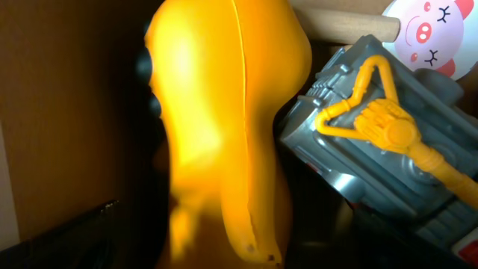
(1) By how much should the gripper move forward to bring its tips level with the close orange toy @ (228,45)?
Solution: 0.015 m
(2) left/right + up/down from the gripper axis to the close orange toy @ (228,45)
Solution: left by 0.003 m, up by 0.064 m
